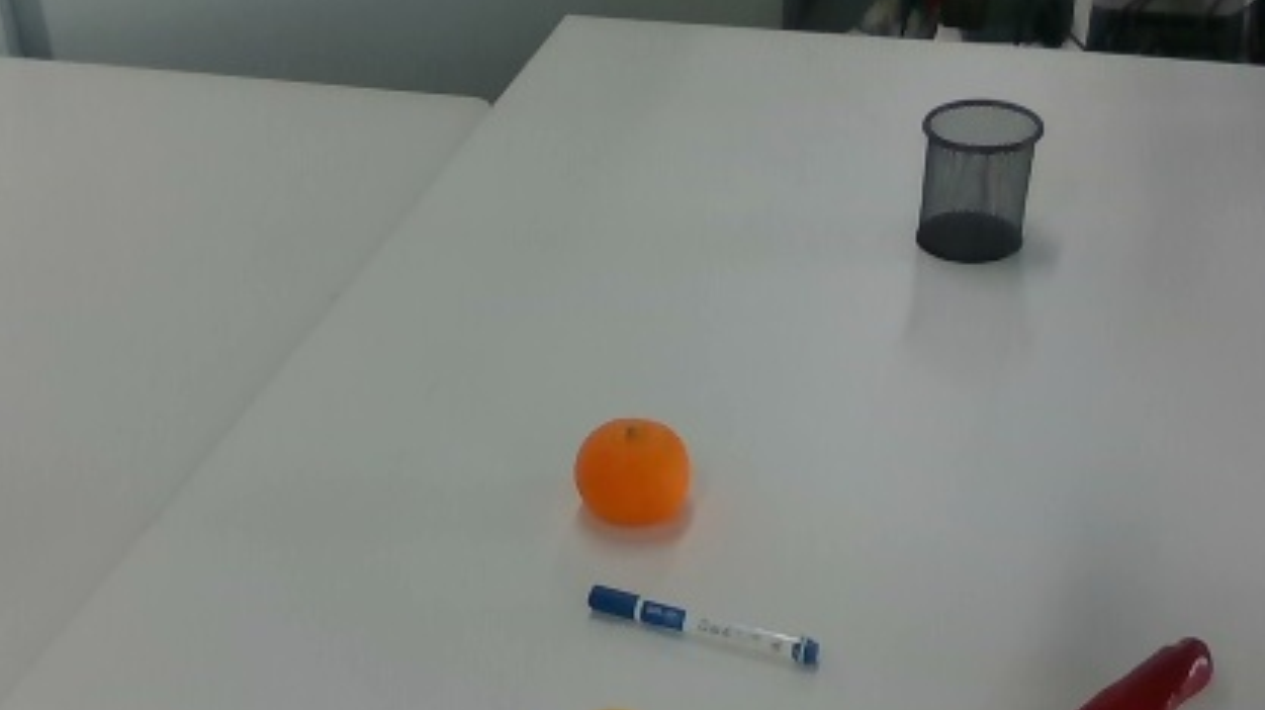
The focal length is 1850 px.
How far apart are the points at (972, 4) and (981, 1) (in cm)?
0.8
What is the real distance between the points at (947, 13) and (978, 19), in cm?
1.6
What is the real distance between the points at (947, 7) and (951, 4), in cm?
0.8
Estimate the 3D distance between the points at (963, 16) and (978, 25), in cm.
1.2
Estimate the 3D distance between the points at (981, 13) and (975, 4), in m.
0.010
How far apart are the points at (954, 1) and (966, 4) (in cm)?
0.7
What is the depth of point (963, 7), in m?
0.964
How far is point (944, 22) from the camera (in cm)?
97.6
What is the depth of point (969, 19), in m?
0.965
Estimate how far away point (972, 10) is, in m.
0.961
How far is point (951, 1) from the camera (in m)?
0.962
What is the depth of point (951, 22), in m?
0.975
